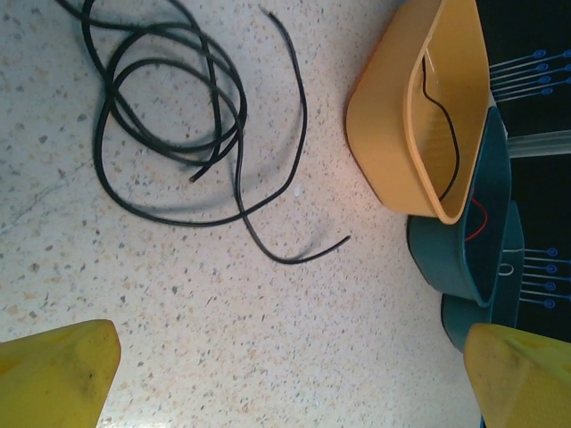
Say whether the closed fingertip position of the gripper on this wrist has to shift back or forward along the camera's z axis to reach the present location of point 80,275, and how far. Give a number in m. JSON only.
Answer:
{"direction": "forward", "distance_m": 0.062}

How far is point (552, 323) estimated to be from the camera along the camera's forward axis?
0.692 metres

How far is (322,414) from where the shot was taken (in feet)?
0.947

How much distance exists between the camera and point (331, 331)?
29.7 centimetres

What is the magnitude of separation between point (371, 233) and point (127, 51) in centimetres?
26.0

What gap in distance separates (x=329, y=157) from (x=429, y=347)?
322mm

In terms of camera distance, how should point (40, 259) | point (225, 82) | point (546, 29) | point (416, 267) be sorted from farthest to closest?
1. point (546, 29)
2. point (416, 267)
3. point (225, 82)
4. point (40, 259)

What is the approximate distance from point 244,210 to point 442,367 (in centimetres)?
44.1

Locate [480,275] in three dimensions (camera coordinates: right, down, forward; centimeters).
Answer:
(26.0, 8.3, 46.0)

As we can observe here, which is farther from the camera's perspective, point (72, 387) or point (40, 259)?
point (40, 259)

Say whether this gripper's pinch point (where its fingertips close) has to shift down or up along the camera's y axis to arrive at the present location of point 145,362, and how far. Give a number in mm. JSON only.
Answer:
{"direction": "down", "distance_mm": 42}

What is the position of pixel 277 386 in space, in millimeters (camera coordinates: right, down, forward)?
(-6, 124, 248)

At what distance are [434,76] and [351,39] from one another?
0.185 m

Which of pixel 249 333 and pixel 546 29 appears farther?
pixel 546 29

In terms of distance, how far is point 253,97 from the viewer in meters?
0.230

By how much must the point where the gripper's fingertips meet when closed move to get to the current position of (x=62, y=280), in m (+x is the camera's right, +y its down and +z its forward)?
(-0.098, -0.005, 0.057)

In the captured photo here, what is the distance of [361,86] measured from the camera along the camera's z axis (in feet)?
0.987

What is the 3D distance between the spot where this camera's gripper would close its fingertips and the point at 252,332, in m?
0.147

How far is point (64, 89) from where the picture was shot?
150 mm

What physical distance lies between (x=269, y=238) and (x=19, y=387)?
184 millimetres

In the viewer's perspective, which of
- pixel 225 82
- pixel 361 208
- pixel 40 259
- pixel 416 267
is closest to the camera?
pixel 40 259

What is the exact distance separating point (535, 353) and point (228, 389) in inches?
7.41

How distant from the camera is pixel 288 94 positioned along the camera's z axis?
25.5 cm

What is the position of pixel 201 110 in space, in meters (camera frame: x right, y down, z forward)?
(-0.049, -0.060, 0.201)

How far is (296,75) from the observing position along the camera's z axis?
0.260 m

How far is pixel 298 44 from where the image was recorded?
0.262m

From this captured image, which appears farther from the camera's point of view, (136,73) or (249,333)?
(249,333)
